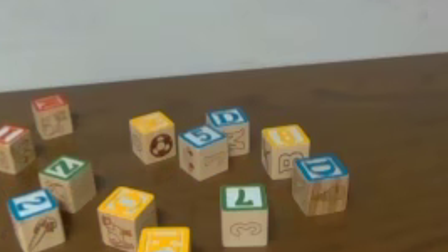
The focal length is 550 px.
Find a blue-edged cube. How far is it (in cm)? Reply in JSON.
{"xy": [321, 173], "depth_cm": 37.6}
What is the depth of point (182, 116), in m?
0.535
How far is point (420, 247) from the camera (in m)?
0.348
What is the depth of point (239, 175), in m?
0.434
